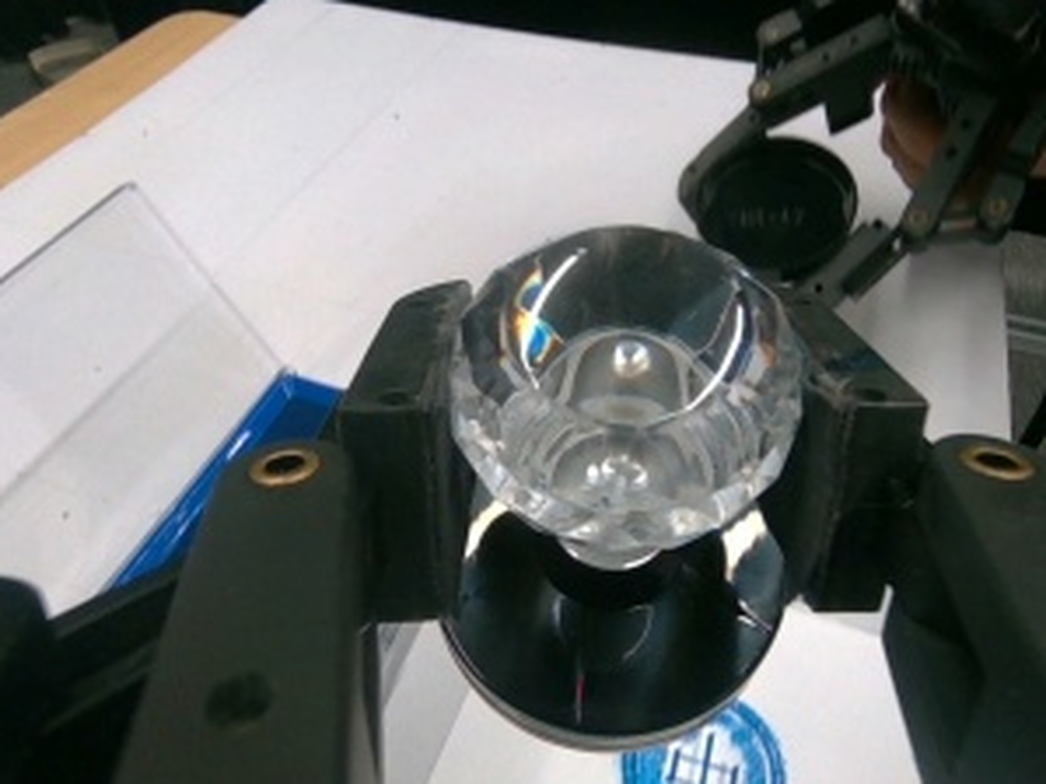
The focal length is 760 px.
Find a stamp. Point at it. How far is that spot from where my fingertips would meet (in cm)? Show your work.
Where the fingertips would meet: at (597, 363), depth ≈ 10.8 cm
Stamp: at (715, 771), depth ≈ 21.0 cm
Forward = object depth - fingertip depth = 21.0 - 10.8 = 10.2 cm
Right of the fingertips ≈ 3.7 cm
Down from the fingertips ≈ 10.9 cm
Straight-line distance = √(forward² + right² + down²) = √(10.2² + 3.7² + 10.9²) = 15.4 cm
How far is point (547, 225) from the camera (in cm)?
37.4
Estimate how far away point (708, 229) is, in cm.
25.8
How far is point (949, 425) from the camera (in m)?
0.289
